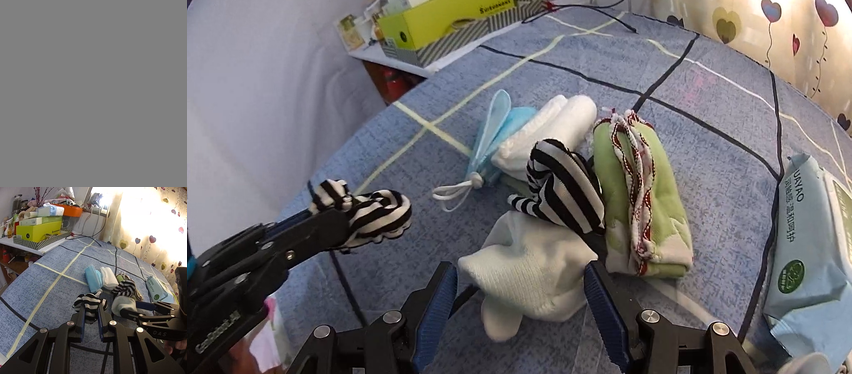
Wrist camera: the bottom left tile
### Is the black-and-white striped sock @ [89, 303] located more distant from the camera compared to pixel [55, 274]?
no

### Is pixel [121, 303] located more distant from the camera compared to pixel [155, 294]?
no

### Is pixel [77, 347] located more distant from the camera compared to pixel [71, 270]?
no

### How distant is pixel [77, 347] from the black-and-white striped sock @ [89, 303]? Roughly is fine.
about 9 cm

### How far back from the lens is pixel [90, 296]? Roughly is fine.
about 12 cm

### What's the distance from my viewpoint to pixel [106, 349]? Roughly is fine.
about 13 cm

